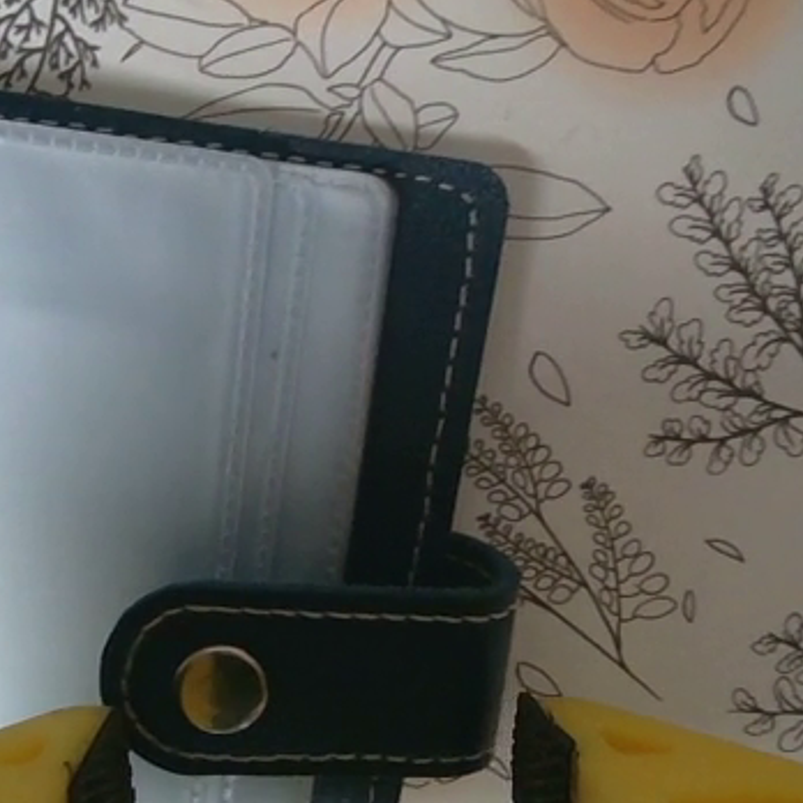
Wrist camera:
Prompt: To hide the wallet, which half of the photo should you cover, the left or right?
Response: left

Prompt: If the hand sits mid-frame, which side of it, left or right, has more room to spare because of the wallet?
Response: right

